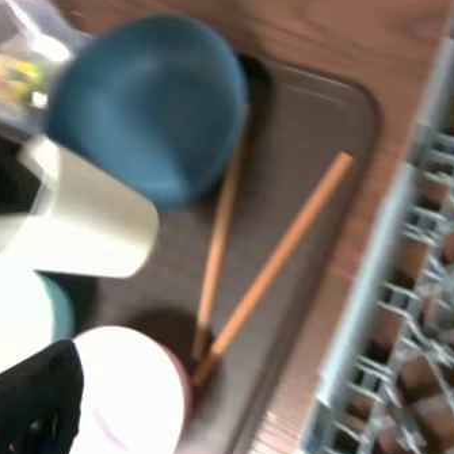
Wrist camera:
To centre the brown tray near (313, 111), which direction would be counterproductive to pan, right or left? Left.
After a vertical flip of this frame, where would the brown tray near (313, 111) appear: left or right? Right.
